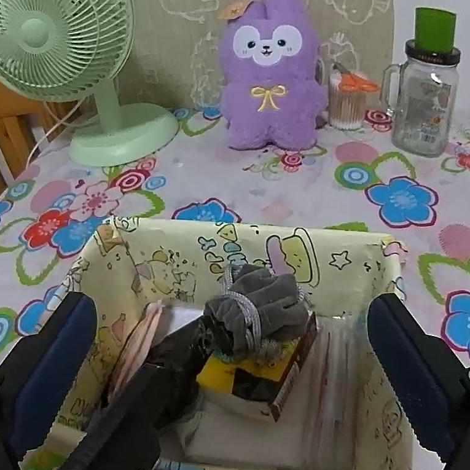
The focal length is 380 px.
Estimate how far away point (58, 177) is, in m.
0.499
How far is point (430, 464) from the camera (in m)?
0.175
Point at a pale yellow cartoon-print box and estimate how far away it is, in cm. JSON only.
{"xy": [235, 247], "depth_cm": 24.1}
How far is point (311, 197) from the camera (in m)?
0.411
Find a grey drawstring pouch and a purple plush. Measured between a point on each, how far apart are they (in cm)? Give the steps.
Grey drawstring pouch: at (265, 309), depth: about 19.6 cm
Purple plush: at (271, 82), depth: about 45.9 cm
Gap in the image plane: about 20.5 cm
Depth gap = 45.9 - 19.6 = 26.3 cm
Distance = sqrt(gap in the image plane^2 + depth gap^2) = sqrt(20.5^2 + 26.3^2) = 33.3 cm
